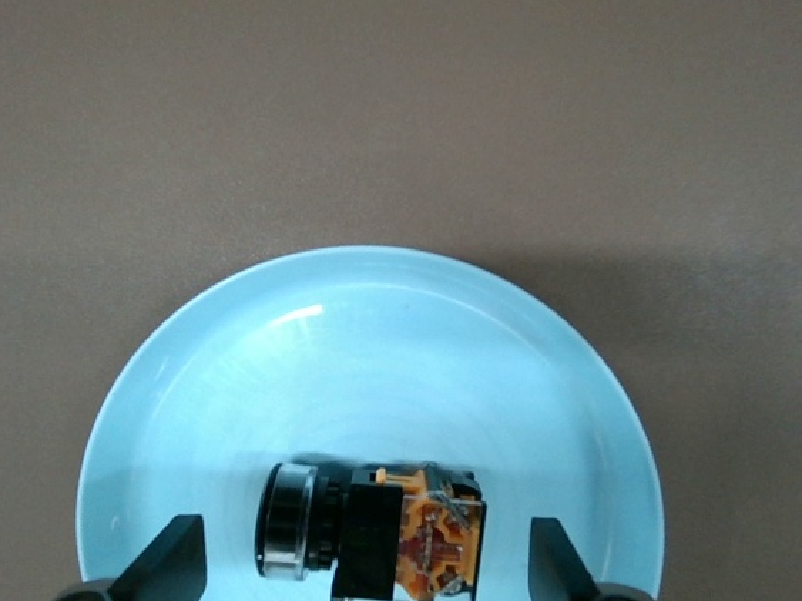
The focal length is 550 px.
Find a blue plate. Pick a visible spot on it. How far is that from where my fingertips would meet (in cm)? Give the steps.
Where the fingertips would meet: at (367, 548), depth ≈ 16.4 cm
Blue plate: at (351, 353), depth ≈ 17.9 cm
Forward = object depth − fingertip depth = 17.9 − 16.4 = 1.5 cm
Right of the fingertips ≈ -0.6 cm
Down from the fingertips ≈ -5.8 cm
Total distance = √(forward² + right² + down²) = √(1.5² + (-0.6)² + (-5.8)²) = 6.0 cm
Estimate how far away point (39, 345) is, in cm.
19.0
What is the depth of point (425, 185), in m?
0.181
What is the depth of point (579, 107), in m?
0.177
